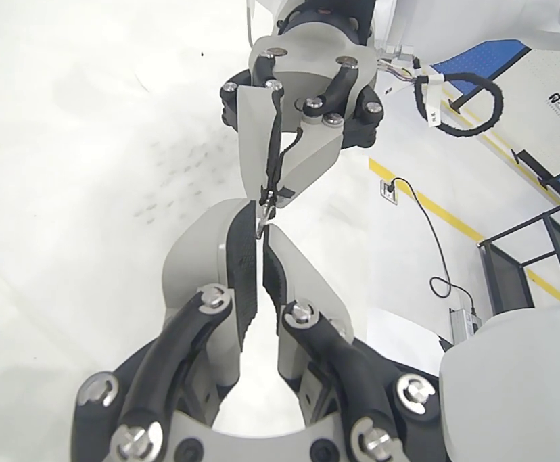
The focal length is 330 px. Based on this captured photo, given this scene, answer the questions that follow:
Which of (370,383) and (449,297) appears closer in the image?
(370,383)

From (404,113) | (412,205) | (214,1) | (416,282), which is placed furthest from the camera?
(404,113)

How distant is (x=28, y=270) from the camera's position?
0.610ft

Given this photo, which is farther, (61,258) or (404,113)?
(404,113)

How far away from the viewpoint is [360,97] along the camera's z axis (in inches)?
6.64

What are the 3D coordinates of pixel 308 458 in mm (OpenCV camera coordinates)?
(6, 43, 60)

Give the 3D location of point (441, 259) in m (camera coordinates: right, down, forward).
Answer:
(0.947, 0.166, 1.921)

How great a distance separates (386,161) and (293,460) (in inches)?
84.82

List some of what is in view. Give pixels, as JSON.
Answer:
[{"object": "black ribbed cable", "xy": [466, 109]}]

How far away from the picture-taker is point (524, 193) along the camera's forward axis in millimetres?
3413

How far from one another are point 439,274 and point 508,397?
63.55 inches

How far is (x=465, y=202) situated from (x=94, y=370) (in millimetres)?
2730

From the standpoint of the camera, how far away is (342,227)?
376 millimetres

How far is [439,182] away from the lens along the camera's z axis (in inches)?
93.02

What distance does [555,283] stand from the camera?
2812 millimetres

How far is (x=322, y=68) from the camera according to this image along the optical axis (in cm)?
17.5

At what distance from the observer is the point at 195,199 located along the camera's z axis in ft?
0.909

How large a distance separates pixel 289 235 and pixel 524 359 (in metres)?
0.294
